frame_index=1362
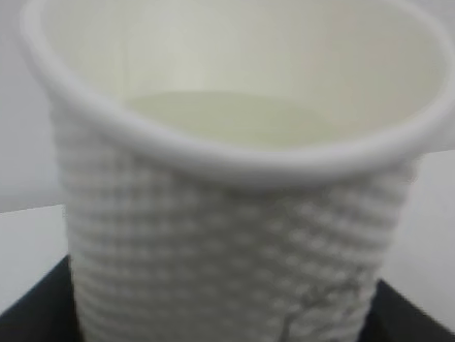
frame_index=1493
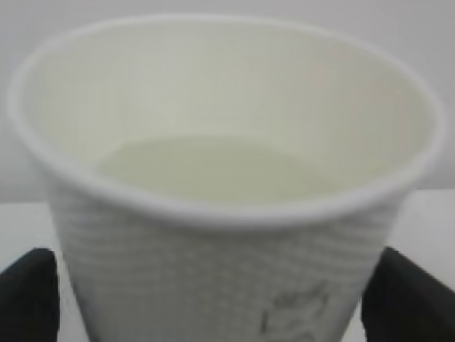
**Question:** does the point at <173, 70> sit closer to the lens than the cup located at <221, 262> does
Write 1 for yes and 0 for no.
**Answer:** 0

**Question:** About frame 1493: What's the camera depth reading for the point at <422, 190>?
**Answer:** 11.0 inches

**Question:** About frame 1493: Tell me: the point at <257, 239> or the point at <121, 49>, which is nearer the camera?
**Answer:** The point at <257, 239>

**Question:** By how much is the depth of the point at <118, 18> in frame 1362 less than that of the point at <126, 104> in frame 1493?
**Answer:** 0.9 inches

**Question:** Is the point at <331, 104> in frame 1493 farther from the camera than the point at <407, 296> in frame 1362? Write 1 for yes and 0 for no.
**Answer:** 0

